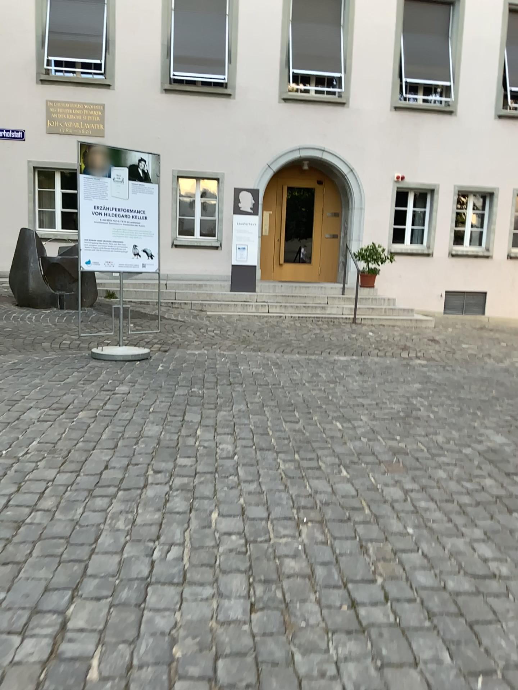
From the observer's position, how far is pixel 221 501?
2793 millimetres

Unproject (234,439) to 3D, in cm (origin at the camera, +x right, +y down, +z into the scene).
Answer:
(-15, 66, 372)

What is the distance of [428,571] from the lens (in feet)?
7.70

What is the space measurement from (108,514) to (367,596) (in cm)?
117

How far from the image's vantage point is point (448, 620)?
2037 mm

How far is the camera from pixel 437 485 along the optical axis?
328 cm

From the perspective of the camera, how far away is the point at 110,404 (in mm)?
4227

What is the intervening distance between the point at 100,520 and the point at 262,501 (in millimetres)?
783

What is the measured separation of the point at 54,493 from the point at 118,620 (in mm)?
1037

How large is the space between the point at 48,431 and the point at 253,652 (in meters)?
2.26

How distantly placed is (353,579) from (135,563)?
845mm

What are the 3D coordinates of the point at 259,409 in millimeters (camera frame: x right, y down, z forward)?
(9, 560, 4438)

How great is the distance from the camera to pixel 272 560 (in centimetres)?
231

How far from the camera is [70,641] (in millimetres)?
1758

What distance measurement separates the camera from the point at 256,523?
2.61 m

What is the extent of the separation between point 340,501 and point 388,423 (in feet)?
5.38

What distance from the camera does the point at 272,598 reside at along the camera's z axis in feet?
6.75

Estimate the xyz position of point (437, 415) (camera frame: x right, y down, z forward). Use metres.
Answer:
(1.52, 0.66, 4.85)
